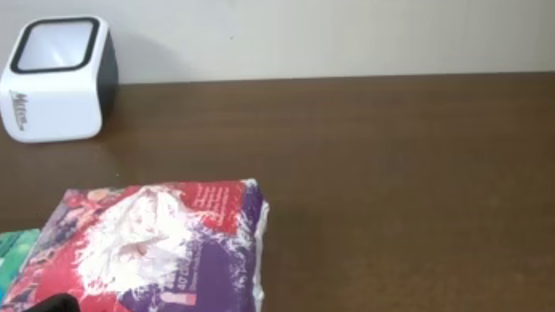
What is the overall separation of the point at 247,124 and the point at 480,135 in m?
0.23

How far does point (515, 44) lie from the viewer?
1.938 ft

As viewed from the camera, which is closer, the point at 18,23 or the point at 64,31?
the point at 64,31

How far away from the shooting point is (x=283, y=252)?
36.7 centimetres

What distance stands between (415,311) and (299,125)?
256mm

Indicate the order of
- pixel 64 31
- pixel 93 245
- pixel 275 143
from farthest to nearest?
1. pixel 64 31
2. pixel 275 143
3. pixel 93 245

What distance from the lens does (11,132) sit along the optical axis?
1.717ft

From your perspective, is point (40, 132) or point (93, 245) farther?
point (40, 132)

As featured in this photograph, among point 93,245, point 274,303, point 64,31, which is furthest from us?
point 64,31

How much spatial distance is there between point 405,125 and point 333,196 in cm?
13.9

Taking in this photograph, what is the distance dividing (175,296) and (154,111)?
0.35 m

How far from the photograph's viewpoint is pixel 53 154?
510mm

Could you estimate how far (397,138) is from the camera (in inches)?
19.28

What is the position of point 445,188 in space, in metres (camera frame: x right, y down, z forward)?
(0.138, 0.026, 0.414)

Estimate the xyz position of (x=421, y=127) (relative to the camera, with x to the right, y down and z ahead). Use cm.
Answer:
(14.4, -2.9, 50.5)

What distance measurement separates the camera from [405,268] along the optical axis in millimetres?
342

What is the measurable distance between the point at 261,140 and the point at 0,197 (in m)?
0.22

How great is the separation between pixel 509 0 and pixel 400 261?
1.241 feet

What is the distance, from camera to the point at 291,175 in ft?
1.47

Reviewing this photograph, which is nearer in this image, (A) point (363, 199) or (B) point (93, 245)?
(B) point (93, 245)

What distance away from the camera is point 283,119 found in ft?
1.77

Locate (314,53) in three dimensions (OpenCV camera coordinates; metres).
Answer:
(0.045, -0.122, 0.613)

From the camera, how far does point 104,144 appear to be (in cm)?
52.2
